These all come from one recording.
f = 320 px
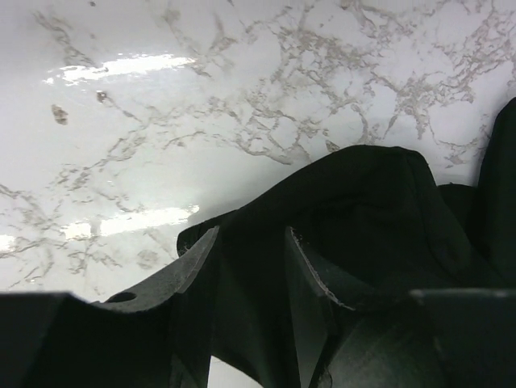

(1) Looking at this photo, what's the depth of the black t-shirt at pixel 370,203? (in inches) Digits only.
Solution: 6.8
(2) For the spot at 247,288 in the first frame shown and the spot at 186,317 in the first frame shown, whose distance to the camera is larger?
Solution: spot at 247,288 in the first frame shown
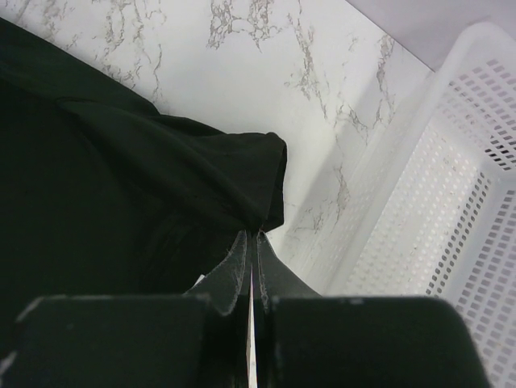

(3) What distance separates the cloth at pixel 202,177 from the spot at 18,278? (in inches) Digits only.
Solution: 6.9
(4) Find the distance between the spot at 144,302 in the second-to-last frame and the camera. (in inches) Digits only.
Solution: 2.8
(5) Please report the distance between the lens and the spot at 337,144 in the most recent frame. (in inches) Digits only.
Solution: 14.0
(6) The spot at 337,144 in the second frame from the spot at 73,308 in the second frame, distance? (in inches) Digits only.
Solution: 13.7
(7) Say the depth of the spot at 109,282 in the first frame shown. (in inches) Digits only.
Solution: 7.5
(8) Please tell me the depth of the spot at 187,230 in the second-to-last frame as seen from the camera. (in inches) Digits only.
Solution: 7.2
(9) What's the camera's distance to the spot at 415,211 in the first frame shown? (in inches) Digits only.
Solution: 6.6
